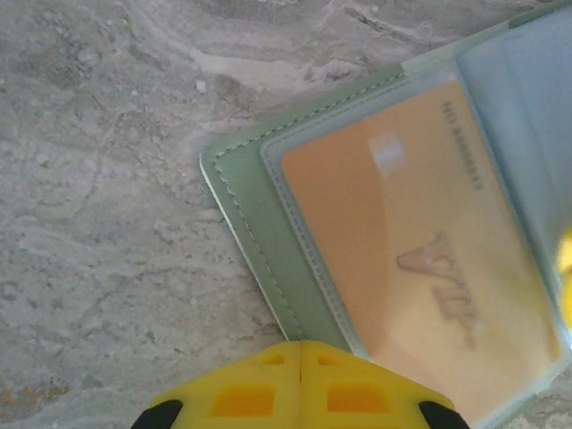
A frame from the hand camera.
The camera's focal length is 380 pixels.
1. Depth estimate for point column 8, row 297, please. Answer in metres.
That's 0.078 metres.
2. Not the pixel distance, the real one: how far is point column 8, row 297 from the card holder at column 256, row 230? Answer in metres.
Best guess: 0.053 metres.
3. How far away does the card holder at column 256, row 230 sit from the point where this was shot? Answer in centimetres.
Close to 9.1 centimetres.
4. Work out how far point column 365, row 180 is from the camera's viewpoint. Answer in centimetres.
That's 9.4 centimetres.
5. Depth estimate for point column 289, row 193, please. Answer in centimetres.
Close to 9.1 centimetres.
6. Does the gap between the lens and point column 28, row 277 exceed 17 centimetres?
no
